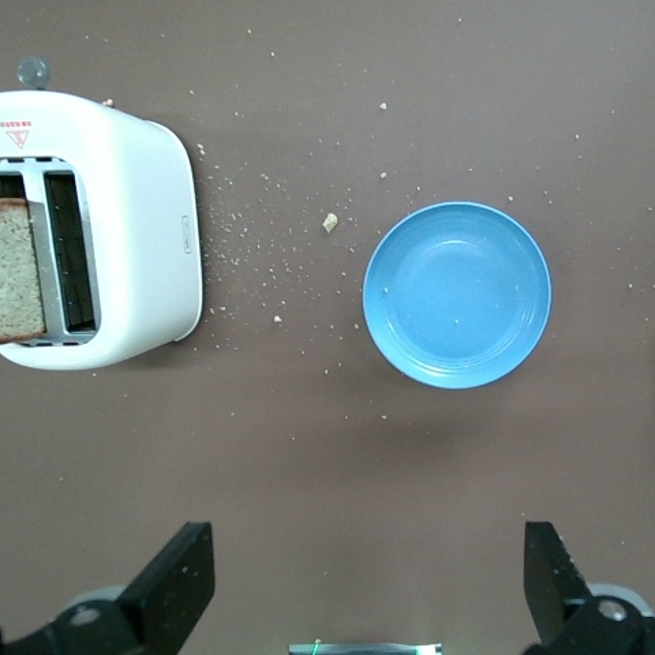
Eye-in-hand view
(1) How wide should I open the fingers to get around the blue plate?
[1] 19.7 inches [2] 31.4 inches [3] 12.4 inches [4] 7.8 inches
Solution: 4
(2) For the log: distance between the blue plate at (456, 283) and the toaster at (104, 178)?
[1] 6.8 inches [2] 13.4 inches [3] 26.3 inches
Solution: 2
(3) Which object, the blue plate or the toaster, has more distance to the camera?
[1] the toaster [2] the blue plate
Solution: 2
